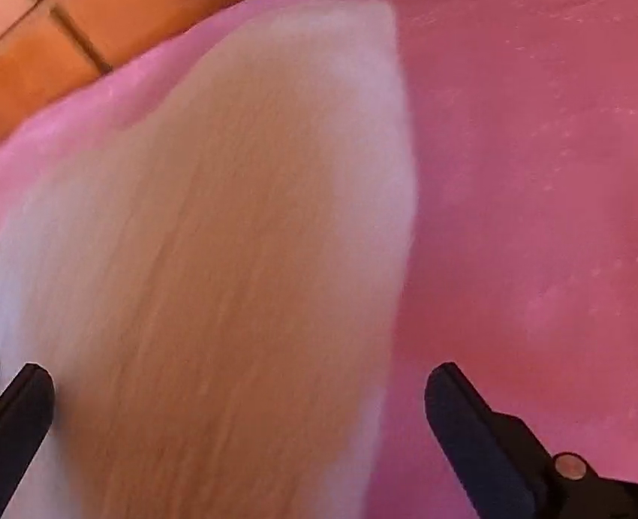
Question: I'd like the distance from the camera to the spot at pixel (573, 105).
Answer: 17.2 cm

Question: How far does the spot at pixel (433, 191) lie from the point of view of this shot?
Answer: 18.1 cm

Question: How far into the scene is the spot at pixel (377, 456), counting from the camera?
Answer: 13.3 cm

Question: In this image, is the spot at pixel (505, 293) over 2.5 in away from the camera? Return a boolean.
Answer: true

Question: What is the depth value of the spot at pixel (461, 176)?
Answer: 18.0 cm

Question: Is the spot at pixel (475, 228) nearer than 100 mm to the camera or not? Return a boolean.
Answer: false

